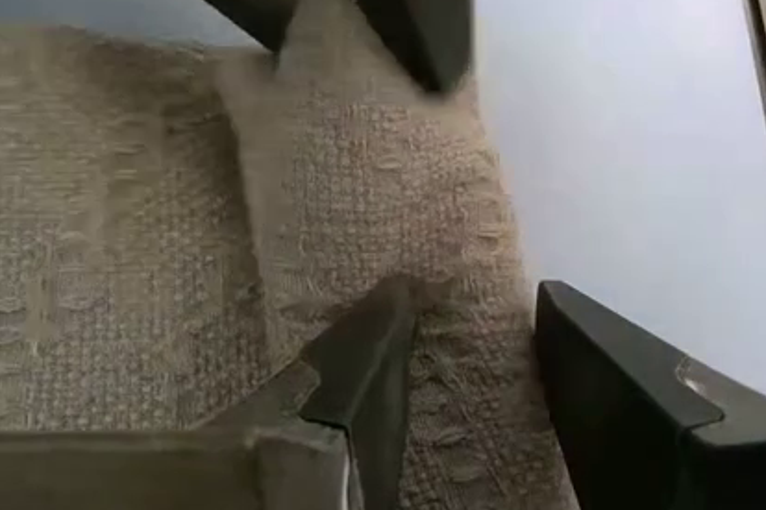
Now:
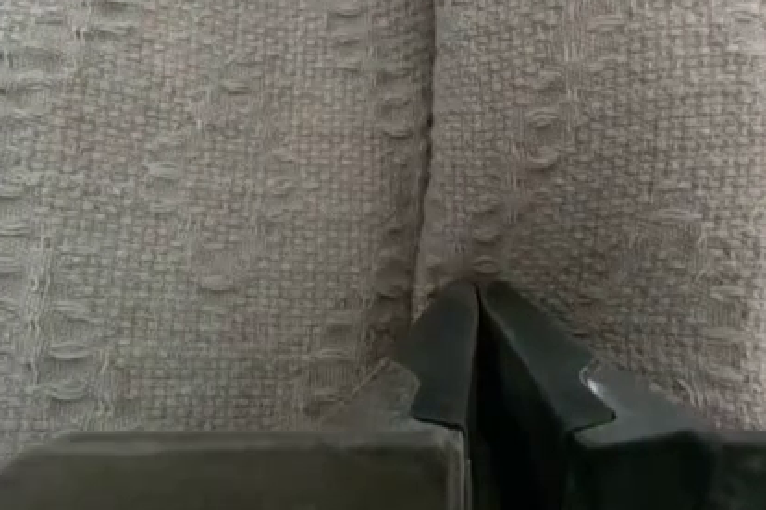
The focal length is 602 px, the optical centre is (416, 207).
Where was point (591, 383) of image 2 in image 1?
on the gripper
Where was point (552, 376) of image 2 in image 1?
on the gripper
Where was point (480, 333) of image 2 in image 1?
on the gripper
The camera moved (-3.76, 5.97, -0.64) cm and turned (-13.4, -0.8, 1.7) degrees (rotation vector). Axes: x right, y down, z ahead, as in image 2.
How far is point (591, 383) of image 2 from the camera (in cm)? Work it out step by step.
Same point in image 1: it moves with the camera, so can't triangulate
Estimated depth ≈ 6.7 cm
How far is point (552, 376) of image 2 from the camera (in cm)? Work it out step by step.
Same point in image 1: it moves with the camera, so can't triangulate
Estimated depth ≈ 7.0 cm
